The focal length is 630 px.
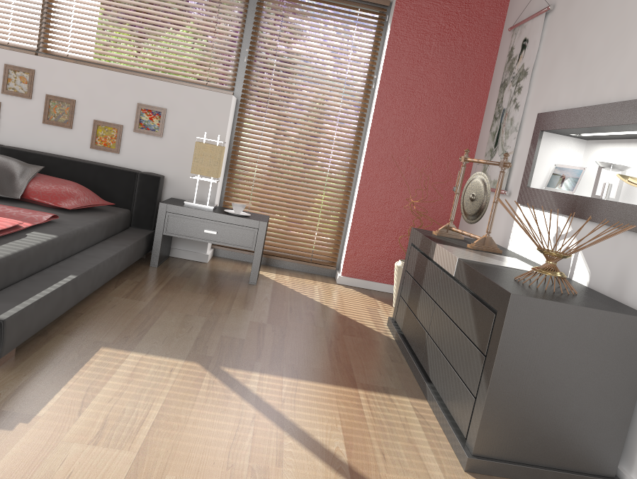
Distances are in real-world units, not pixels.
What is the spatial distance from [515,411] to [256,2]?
3.61m

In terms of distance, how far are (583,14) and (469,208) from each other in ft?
3.70

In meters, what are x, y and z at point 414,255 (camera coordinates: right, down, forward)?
(0.53, 0.09, 3.44)

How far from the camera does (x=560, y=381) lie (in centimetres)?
203

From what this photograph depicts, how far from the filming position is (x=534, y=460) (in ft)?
6.79

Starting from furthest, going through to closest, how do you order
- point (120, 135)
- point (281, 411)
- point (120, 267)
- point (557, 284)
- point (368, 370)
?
point (120, 135) > point (120, 267) > point (368, 370) > point (557, 284) > point (281, 411)

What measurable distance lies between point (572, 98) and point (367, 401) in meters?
1.84

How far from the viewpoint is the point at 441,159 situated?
15.1 ft

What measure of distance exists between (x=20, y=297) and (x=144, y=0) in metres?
2.92

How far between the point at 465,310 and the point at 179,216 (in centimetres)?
225

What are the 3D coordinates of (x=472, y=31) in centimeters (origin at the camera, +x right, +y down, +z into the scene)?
(110, -148, 450)

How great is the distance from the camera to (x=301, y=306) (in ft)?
12.5

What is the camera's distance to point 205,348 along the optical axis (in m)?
2.75

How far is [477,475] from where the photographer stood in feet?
6.68

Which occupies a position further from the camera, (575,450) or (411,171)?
(411,171)

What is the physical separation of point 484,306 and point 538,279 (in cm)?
36

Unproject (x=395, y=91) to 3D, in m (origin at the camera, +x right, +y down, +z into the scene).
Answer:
(0.55, -1.07, 4.53)

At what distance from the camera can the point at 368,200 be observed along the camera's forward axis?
15.2 feet

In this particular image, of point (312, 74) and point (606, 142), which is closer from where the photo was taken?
point (606, 142)

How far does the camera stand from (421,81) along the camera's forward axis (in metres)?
4.53

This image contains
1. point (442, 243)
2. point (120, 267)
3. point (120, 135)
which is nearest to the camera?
point (442, 243)

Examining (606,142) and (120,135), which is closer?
(606,142)

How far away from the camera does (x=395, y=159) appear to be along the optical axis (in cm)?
461
